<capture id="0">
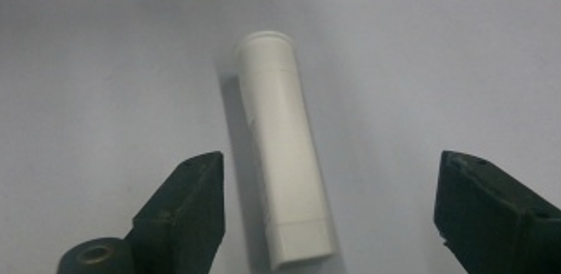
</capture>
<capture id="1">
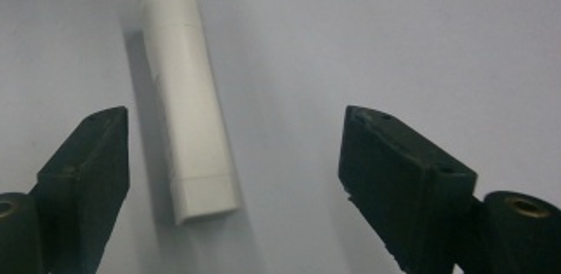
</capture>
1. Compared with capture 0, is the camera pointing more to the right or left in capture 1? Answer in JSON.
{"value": "right"}
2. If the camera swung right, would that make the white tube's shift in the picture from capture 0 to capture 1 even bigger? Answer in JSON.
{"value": "yes"}
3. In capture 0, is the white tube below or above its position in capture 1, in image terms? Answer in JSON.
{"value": "below"}
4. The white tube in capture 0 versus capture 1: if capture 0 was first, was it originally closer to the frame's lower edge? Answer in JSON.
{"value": "yes"}
